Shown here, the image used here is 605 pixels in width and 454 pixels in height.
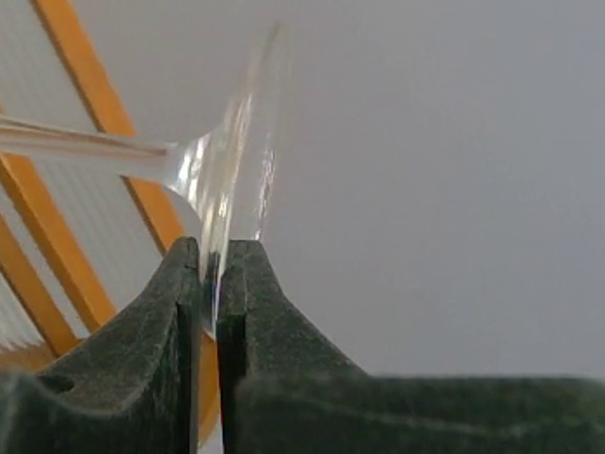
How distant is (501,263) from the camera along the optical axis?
20.37 inches

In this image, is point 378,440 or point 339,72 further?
point 339,72

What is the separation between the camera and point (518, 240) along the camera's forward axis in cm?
50.4

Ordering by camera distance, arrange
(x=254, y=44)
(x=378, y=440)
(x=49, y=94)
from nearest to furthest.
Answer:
(x=378, y=440)
(x=49, y=94)
(x=254, y=44)

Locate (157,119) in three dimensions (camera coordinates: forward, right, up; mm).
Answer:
(522, -113, 84)

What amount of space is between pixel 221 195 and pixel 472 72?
1.144 feet

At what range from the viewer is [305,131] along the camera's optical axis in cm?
49.8

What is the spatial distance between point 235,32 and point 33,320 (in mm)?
259

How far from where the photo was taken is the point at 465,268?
1.727ft

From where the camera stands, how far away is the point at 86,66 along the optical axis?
1.221 feet

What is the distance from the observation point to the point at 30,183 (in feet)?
1.057

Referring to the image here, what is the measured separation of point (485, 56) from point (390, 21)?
0.213 feet

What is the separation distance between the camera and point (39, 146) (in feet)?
0.482

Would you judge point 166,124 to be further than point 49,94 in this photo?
Yes

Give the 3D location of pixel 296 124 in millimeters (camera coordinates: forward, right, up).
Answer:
(497, -5, 75)

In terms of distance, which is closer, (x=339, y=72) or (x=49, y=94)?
(x=49, y=94)

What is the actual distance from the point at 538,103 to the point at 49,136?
373 mm

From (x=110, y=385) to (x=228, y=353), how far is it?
0.018 m

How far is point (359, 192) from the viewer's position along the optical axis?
51.4 centimetres

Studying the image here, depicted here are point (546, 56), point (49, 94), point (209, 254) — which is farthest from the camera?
point (546, 56)

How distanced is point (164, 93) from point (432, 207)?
0.711ft

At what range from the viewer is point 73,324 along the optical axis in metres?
0.511

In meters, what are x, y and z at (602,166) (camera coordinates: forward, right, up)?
(0.463, 0.196, 0.041)
